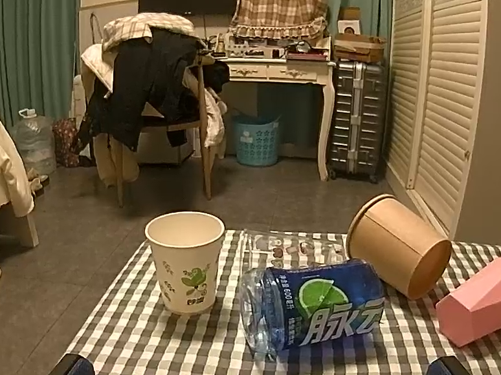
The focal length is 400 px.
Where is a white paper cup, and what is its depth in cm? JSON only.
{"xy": [194, 279], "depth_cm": 34.5}
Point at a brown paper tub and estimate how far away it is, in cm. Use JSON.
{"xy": [402, 247], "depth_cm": 36.7}
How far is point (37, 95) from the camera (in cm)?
277.4
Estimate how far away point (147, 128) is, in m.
1.719
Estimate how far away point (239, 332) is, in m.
0.346
